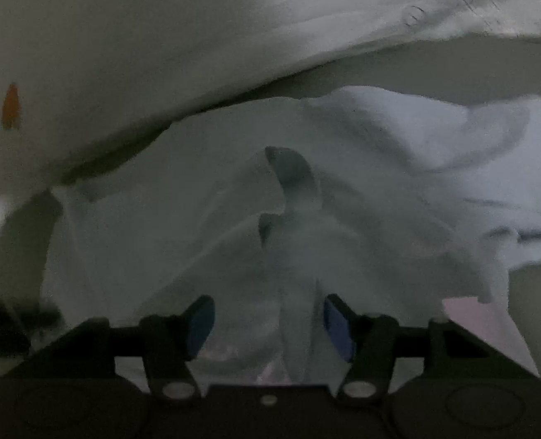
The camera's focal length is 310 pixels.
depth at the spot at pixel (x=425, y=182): 187 mm
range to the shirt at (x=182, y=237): 229 mm
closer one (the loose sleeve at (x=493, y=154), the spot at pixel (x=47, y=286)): The loose sleeve at (x=493, y=154)
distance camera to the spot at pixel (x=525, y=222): 142 mm
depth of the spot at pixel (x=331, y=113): 257 mm
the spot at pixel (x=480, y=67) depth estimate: 237 mm
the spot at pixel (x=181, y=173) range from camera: 266 mm
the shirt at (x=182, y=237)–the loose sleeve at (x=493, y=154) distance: 242 mm
